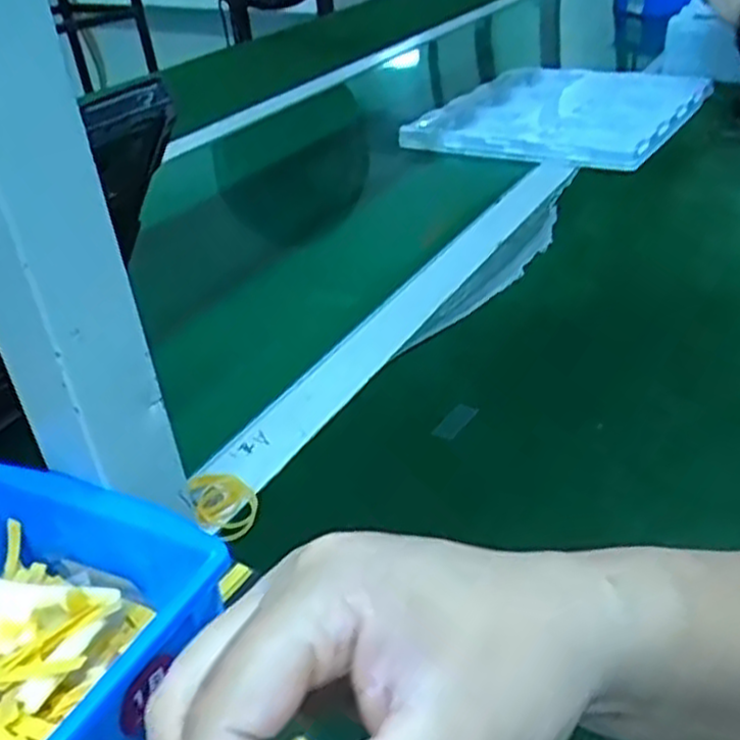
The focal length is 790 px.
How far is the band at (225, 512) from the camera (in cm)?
41.5
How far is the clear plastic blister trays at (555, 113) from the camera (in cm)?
92.7
